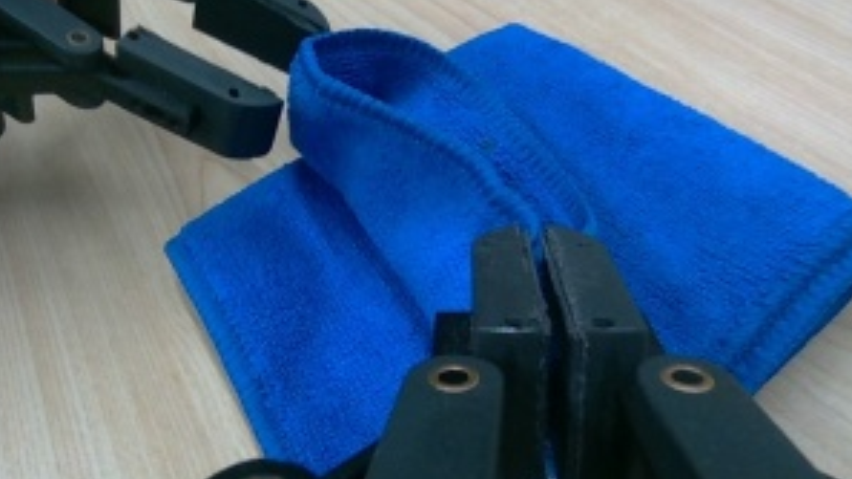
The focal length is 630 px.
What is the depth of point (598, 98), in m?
0.19
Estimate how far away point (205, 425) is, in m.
0.17
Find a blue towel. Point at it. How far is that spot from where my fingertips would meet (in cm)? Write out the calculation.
Where the fingertips would meet: at (527, 273), depth ≈ 11.2 cm
Blue towel: at (477, 113), depth ≈ 17.4 cm
Forward = object depth − fingertip depth = 17.4 − 11.2 = 6.2 cm
Right of the fingertips ≈ -0.9 cm
Down from the fingertips ≈ -4.1 cm
Straight-line distance = √(forward² + right² + down²) = √(6.2² + (-0.9)² + (-4.1)²) = 7.5 cm
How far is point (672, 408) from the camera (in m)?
0.06
